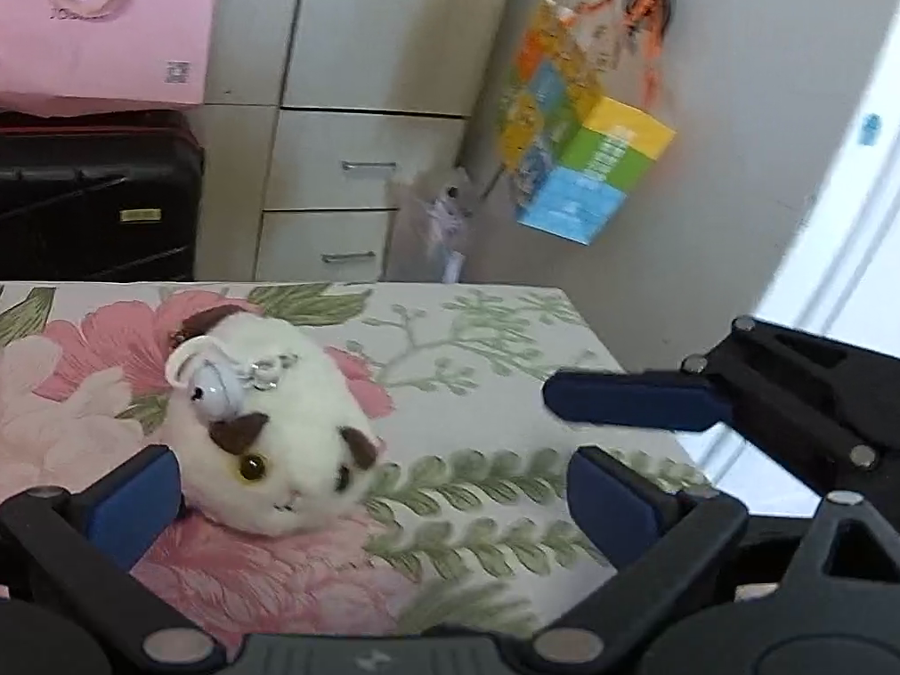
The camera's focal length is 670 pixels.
(1) If the robot was trying to centre the round white plush toy, did its aim overshoot to the left?
Solution: no
(2) If this photo were mirrored left to right, would the round white plush toy end up on the right half?
Solution: yes
